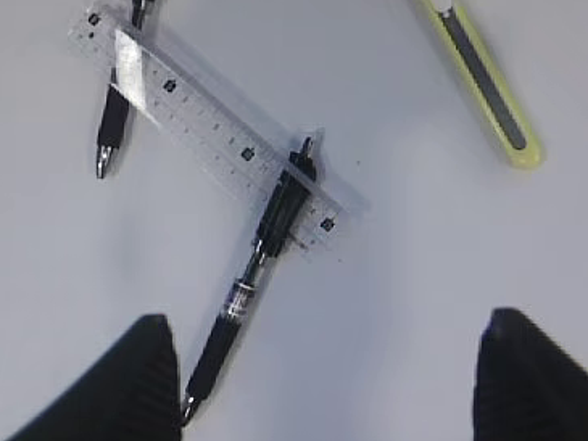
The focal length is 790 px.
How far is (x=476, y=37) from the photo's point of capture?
35.0cm

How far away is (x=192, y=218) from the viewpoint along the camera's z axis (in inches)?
15.08

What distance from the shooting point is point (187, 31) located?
0.38m

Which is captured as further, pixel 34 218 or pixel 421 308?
pixel 34 218

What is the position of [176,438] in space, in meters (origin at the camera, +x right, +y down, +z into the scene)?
(-0.017, 0.031, 0.118)

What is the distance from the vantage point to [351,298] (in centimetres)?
37.0

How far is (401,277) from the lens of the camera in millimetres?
366

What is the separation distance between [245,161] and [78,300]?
10.9 centimetres

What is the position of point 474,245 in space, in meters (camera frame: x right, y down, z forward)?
(0.082, 0.011, 0.359)

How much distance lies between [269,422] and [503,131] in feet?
0.57

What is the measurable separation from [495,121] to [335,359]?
0.13 metres

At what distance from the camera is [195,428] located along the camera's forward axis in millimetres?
385

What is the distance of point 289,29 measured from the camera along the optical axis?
0.37 metres

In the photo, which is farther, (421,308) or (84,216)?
(84,216)

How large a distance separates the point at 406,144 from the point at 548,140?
0.06 meters

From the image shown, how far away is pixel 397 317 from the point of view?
36.7 centimetres

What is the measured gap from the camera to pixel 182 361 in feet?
1.26

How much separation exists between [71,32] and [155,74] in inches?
1.88

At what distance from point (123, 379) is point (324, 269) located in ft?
0.91

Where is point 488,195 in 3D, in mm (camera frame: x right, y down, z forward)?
(89, -11, 358)
